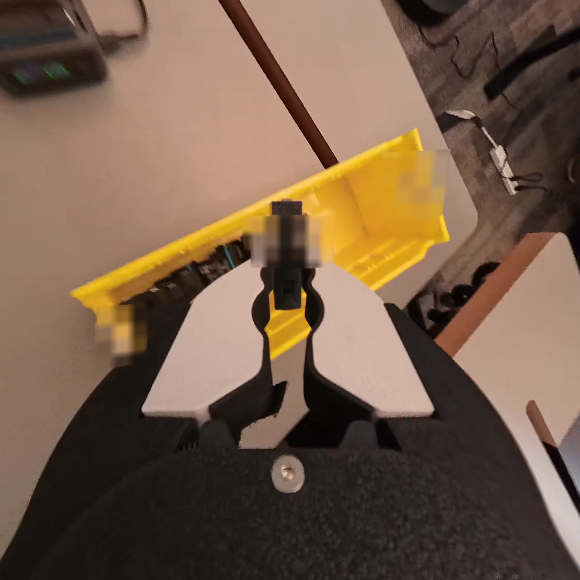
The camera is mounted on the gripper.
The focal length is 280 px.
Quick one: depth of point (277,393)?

Approx. 32.6 centimetres

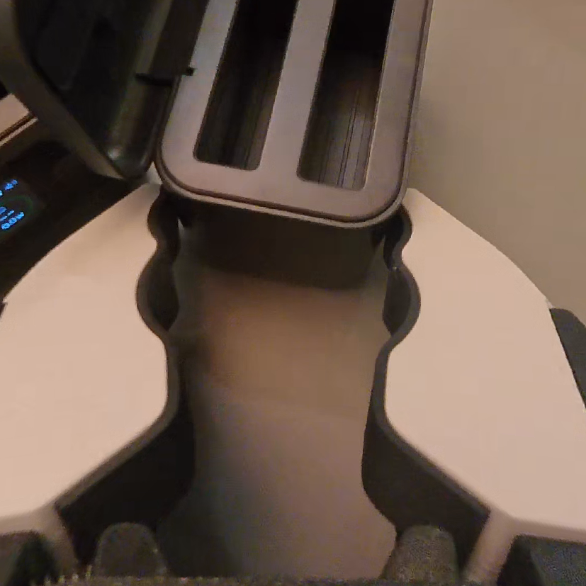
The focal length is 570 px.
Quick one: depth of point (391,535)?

Approx. 13.6 centimetres

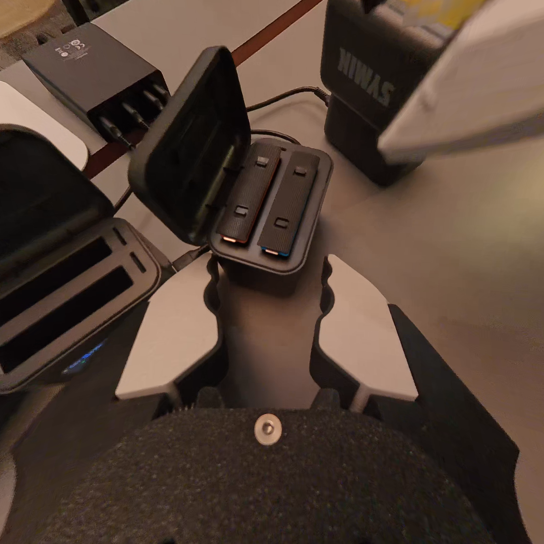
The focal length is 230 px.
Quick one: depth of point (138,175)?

Approx. 7.2 centimetres

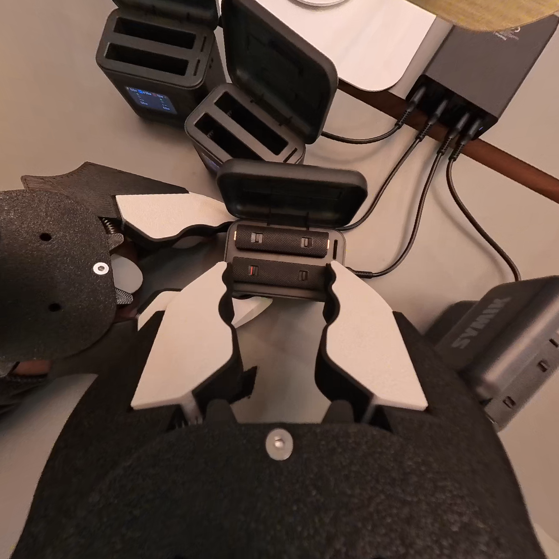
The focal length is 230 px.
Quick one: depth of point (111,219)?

Approx. 12.0 centimetres

